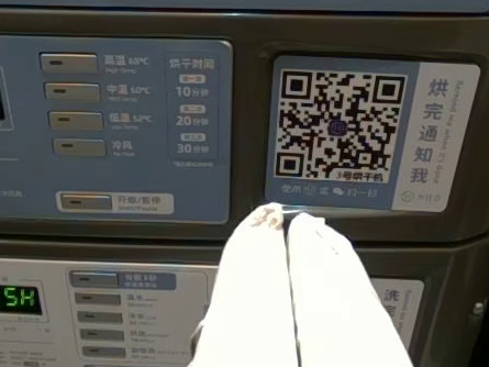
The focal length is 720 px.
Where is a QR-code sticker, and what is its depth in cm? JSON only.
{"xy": [337, 103], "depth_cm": 35.9}
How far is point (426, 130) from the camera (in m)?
0.368
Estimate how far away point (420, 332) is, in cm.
46.0
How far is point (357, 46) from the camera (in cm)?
33.9
